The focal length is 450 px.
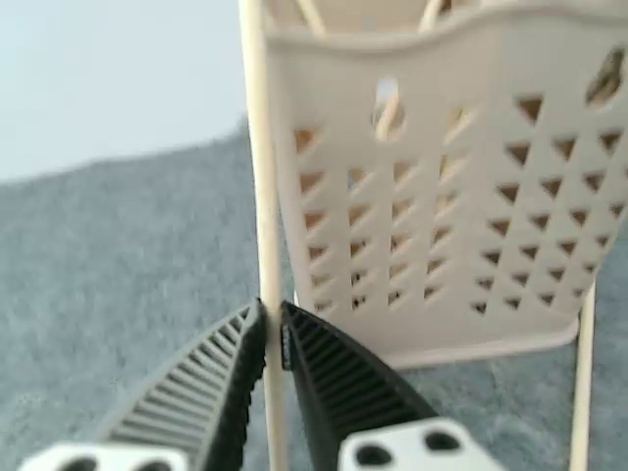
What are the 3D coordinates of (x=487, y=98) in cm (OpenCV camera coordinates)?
(5.7, -4.2, 14.2)

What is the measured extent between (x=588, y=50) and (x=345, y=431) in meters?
0.13

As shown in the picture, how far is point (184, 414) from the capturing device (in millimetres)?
84

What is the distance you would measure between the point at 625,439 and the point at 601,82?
0.13 meters

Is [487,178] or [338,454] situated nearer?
[338,454]

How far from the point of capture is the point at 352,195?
0.540 ft

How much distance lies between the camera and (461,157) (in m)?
0.16

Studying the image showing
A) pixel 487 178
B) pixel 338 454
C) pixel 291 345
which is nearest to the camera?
pixel 338 454

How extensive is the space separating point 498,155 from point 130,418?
0.14 m

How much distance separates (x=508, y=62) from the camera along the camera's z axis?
134mm

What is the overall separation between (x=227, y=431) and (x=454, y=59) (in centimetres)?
11.6

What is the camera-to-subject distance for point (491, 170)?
0.533 ft

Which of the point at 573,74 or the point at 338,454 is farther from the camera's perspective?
the point at 573,74

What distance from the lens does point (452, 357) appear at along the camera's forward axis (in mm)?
217

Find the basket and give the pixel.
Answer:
(442,196)

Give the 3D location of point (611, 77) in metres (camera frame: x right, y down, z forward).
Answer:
(0.098, -0.050, 0.142)

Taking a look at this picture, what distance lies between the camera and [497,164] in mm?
161

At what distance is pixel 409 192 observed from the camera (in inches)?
6.52
